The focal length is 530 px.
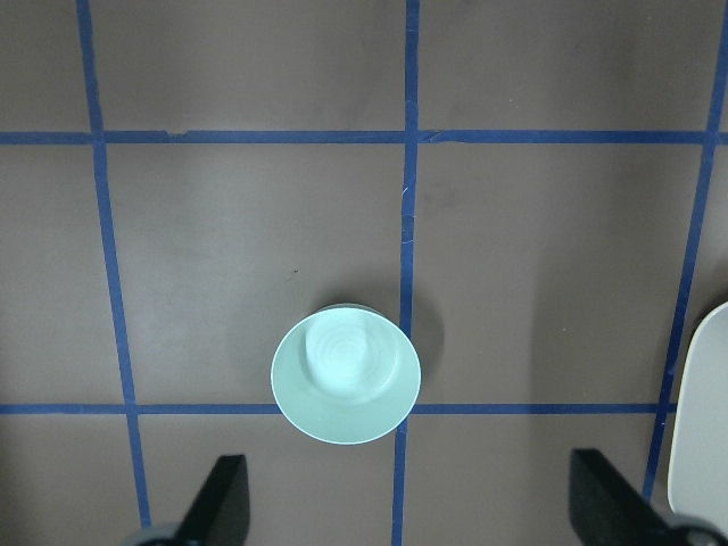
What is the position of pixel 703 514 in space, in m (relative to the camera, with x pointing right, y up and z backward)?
(0.323, -0.232, -0.502)

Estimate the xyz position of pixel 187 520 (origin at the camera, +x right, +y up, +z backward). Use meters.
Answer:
(-0.038, -0.053, -0.113)

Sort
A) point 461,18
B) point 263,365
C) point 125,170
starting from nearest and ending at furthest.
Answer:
point 461,18
point 125,170
point 263,365

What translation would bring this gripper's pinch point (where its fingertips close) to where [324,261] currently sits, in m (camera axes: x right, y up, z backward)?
(-0.046, 0.068, -0.278)

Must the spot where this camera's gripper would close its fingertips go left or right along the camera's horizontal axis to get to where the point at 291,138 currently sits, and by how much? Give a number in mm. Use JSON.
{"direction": "left", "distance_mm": 70}

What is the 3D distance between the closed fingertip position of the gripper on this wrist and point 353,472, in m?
0.36

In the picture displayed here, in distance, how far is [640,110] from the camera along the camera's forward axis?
0.41 m

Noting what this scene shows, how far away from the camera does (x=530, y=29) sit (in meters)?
0.39

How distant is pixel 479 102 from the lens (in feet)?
1.33

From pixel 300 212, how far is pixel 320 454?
8.90 inches

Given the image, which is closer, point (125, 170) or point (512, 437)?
point (125, 170)

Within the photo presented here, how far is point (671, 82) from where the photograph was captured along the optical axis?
0.40 meters

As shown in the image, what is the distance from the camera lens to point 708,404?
0.47 m

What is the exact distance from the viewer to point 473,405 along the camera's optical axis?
1.561 ft

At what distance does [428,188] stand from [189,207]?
0.631ft

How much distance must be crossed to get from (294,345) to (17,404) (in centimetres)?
26.2

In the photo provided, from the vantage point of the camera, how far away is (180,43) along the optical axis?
0.39 meters

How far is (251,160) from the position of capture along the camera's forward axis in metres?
0.42

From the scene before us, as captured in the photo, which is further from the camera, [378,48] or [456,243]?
[456,243]

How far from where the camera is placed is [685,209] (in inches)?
16.86

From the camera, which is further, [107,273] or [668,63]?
[107,273]

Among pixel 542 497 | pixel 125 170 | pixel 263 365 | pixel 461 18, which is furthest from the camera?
pixel 542 497

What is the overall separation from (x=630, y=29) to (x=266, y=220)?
312mm

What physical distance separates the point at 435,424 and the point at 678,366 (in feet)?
0.72

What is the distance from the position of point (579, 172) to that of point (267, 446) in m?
0.36

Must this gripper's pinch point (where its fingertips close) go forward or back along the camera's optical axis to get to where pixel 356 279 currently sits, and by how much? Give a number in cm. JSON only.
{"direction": "forward", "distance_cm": 28.3}

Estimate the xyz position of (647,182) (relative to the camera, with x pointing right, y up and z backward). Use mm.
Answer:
(225, 72, -422)
